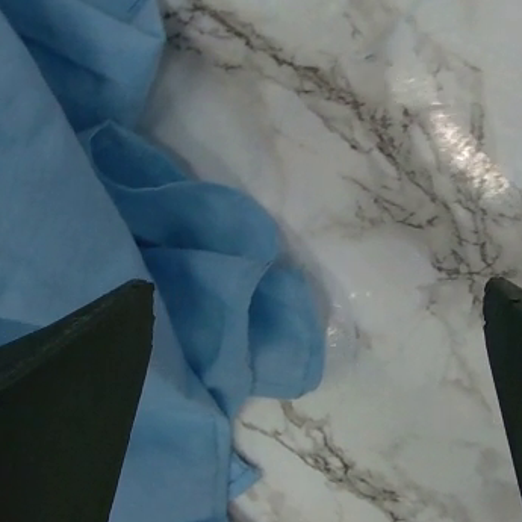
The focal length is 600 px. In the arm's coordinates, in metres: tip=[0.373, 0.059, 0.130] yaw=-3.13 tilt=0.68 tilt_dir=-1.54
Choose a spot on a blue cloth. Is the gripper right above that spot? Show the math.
Blue cloth: pixel (14, 197)
Where the gripper would land: (329, 209)
Gap right in the picture ≈ -0.092 m
Gap up in the picture ≈ 0.020 m
Picture right, in the arm's axes = (cos(yaw), sin(yaw)) = (cos(-3.13), sin(-3.13)) = (-1.000, -0.012)
Picture up, in the arm's axes = (-sin(yaw), cos(yaw)) = (0.012, -1.000)
Move = gap right × picture right + gap up × picture up = -0.092 × (-1.000, -0.012) + 0.020 × (0.012, -1.000) = (0.092, -0.019) m
Target = tip + move = (0.373, 0.059) + (0.092, -0.019) = (0.465, 0.040) m
Length of the move = √(0.092² + (-0.019)²) = 0.094 m
Lined up (within 0.02 m)? 0.094 ≥ 0.02, so no
